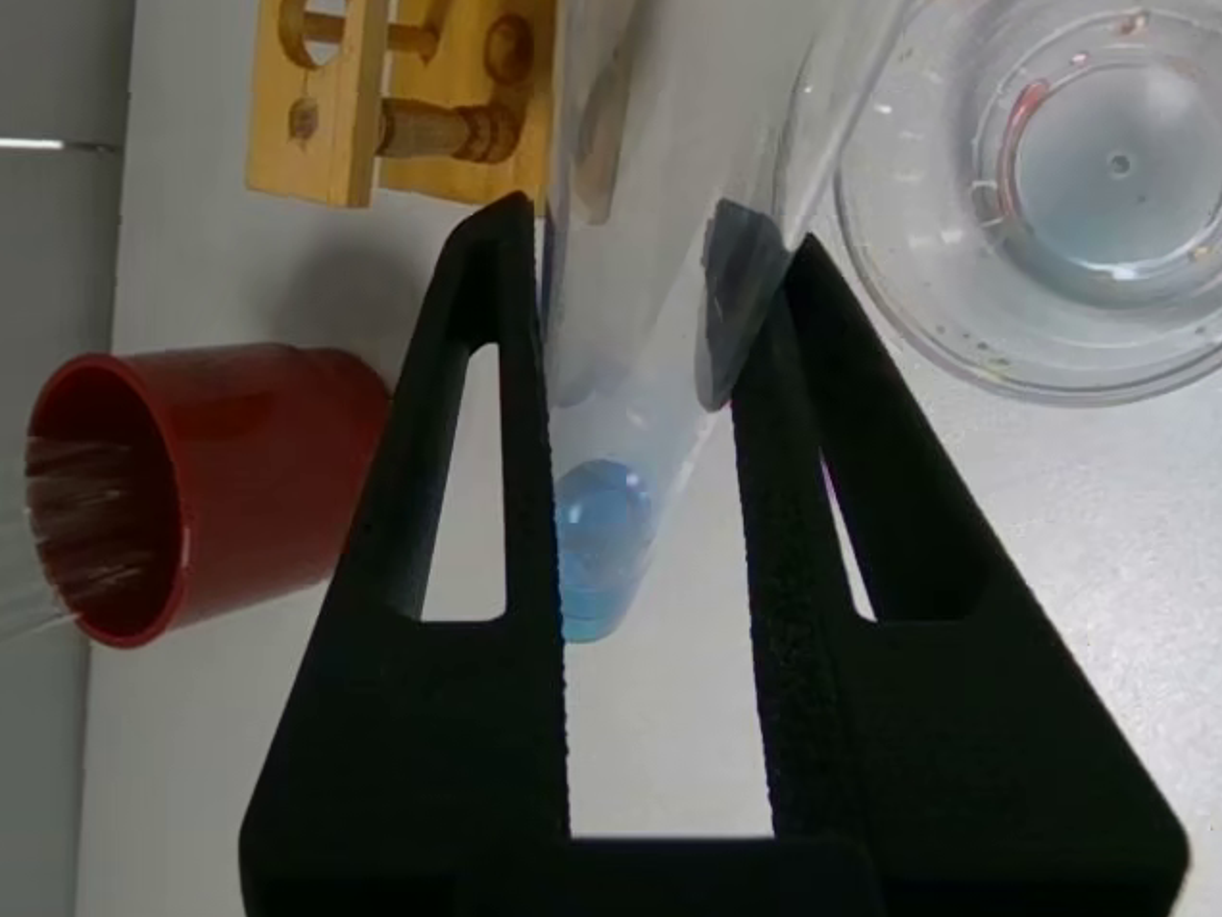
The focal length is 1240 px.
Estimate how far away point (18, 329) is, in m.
0.476
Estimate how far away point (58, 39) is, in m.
0.464
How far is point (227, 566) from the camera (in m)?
0.335
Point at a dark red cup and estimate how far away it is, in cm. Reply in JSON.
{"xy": [248, 420], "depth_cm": 34.6}
